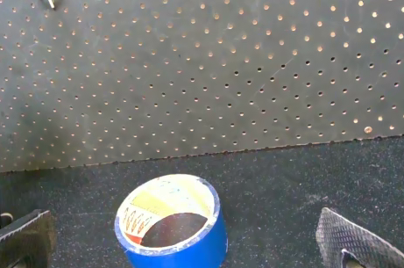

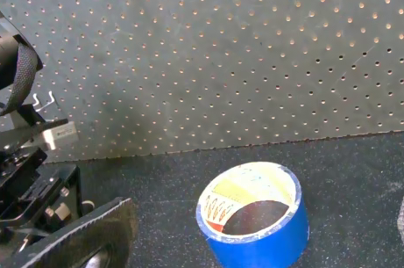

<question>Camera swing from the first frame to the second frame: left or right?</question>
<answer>left</answer>
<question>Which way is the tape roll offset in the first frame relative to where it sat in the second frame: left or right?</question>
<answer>left</answer>
